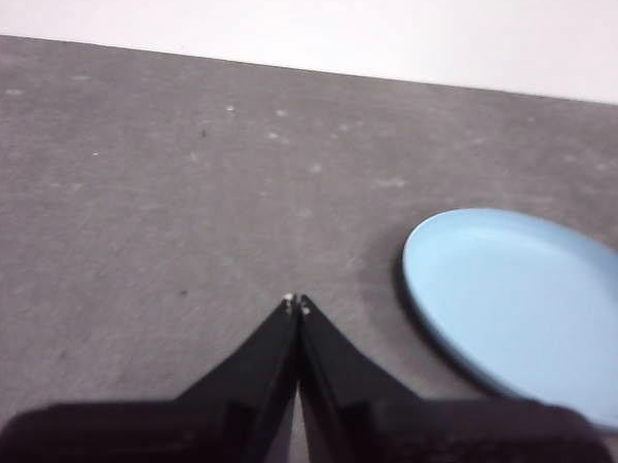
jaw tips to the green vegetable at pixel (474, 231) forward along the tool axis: no green vegetable in this image
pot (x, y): not in the image
L/R of the plate at pixel (520, 303) w.r.t. gripper: right
